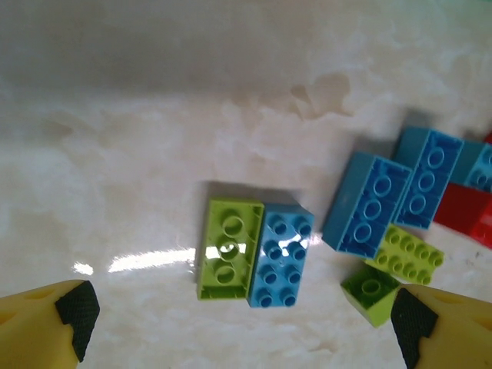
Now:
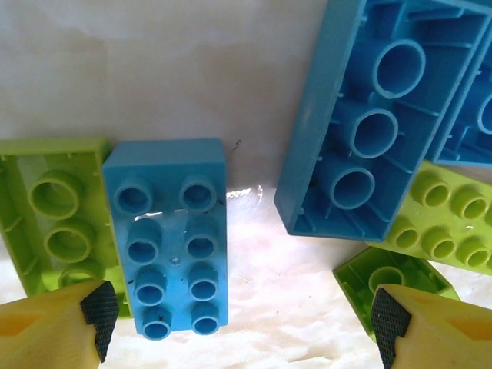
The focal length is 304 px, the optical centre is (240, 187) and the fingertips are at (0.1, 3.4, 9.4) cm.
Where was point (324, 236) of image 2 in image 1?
[348, 255]
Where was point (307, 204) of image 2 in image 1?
[342, 239]
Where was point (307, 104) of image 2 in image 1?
[344, 195]
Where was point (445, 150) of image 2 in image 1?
[398, 218]
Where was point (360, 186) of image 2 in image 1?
[365, 232]
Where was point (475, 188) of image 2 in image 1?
[410, 237]
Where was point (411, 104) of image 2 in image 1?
[386, 199]
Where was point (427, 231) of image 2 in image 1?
[391, 258]
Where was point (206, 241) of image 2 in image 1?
[303, 252]
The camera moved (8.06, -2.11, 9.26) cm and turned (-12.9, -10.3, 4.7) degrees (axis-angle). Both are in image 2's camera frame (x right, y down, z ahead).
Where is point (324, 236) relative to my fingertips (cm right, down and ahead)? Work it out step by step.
Match in image 1: (348, 255)
Lens distortion: small
Without the rotation = (348, 255) rotated by (12.9, 10.3, -4.7) degrees = (414, 176)
Disparity in x = 414 - 324 = 90 px
Pixels from centre = 414 - 240 = 174 px
Depth = (focal length * move right - pixels from centre * move ahead) / disparity = (304 * 8.06 - 174 * 9.26) / 90 = (2450.24 - 1611.24) / 90 = 839 / 90 = 9.3 cm
Right of the camera = (x - centre x) * depth / focal length = (324 - 240) * 9.3 / 304 = 2.6 cm
Down from the camera = (y - centre y) * depth / focal length = (236 - 187) * 9.3 / 304 = 1.5 cm
From the fingertips = (right, down, depth) - fingertips = (2.6, 1.5, 9.3) - (0.1, 3.4, 9.4) = (2.5, -1.9, -0.1) cm
Is that point where the fingertips would close? maybe
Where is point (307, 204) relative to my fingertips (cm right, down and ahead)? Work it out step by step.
Match in image 1: (342, 239)
Lens distortion: small
Without the rotation = (342, 239) rotated by (12.9, 10.3, -4.7) degrees = (408, 160)
Disparity in x = 408 - 307 = 101 px
Pixels from centre = 408 - 240 = 168 px
Depth = (focal length * move right - pixels from centre * move ahead) / disparity = (304 * 8.06 - 168 * 9.26) / 101 = (2450.24 - 1555.68) / 101 = 894.56 / 101 = 8.9 cm
Right of the camera = (x - centre x) * depth / focal length = (307 - 240) * 8.9 / 304 = 2.0 cm
Down from the camera = (y - centre y) * depth / focal length = (204 - 187) * 8.9 / 304 = 0.5 cm
From the fingertips = (right, down, depth) - fingertips = (2.0, 0.5, 8.9) - (0.1, 3.4, 9.4) = (1.9, -2.9, -0.5) cm
Is that point where the fingertips would close? no
